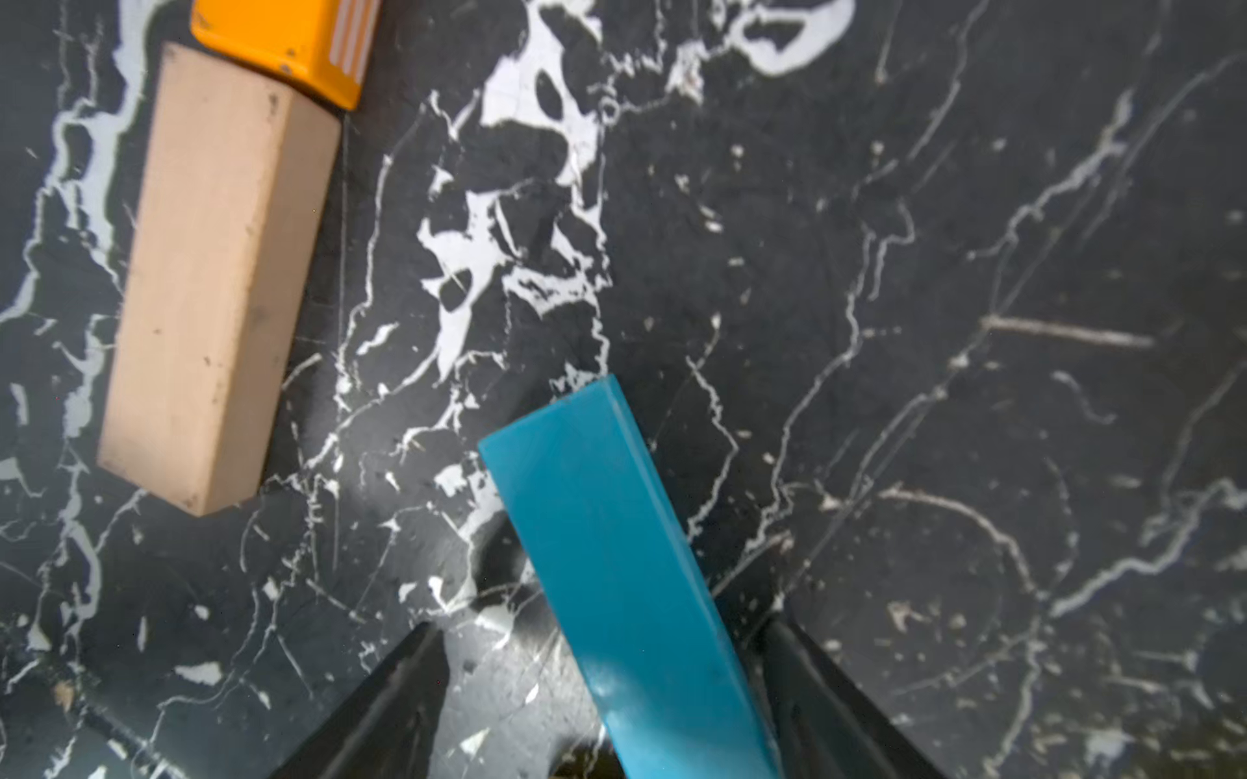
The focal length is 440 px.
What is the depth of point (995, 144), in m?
0.081
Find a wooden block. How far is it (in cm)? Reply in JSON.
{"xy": [244, 141], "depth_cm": 8.7}
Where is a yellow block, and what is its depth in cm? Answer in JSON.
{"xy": [305, 39], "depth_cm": 8.4}
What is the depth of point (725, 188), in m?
0.088
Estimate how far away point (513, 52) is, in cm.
9.2
